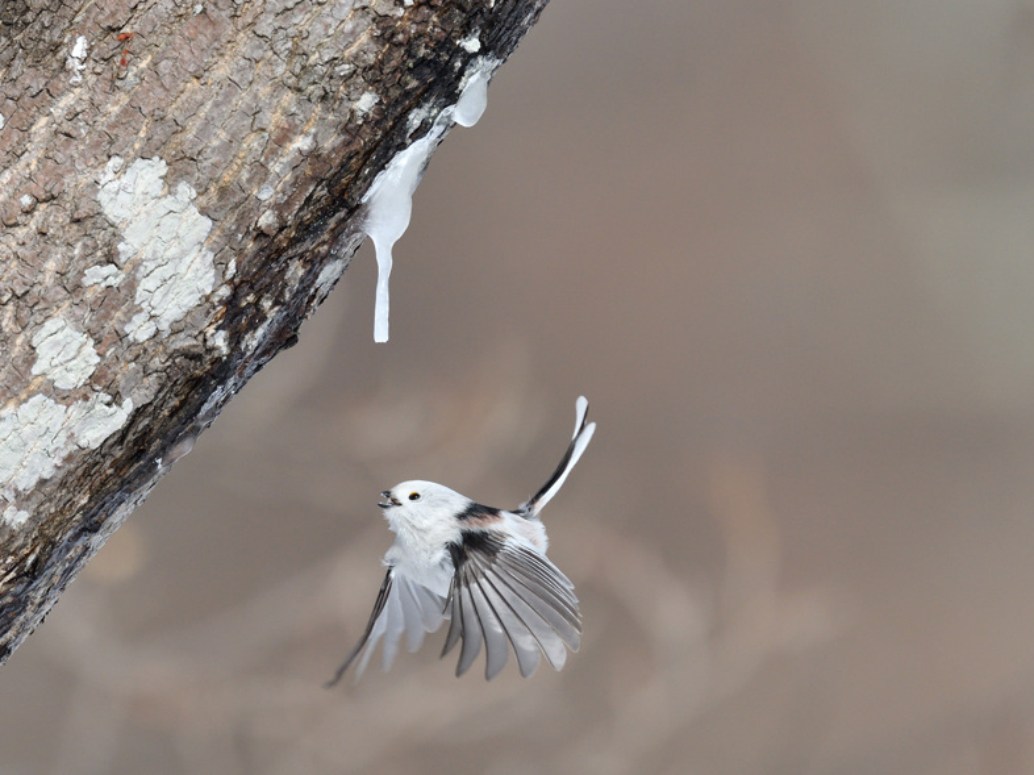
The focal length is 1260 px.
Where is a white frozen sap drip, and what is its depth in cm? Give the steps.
Location: (408, 178)
Edge pixels: (372, 340), (478, 59)
Size in the image = sqrt((478 - 372)^2 + (340 - 59)^2) = 300 px
True size: about 10.2 cm
Distance = focal length * true size / size in the image = 1260 * 10.2 / 300 = 42.8 cm
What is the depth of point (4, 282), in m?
0.39
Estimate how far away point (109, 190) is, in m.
0.39
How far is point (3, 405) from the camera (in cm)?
38.7
